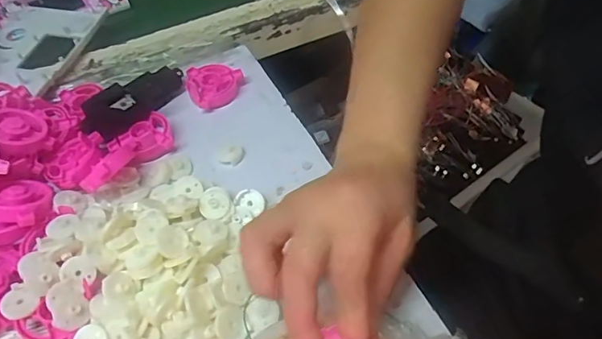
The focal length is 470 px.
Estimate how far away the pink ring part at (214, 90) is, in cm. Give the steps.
Endpoints: (185, 82), (244, 82)
True span ≈ 5.8 cm
Span in pixels = 244 - 185 = 59 px
Depth = focal length × true span / span in pixels = 470 × 5.8 / 59 = 46.2 cm
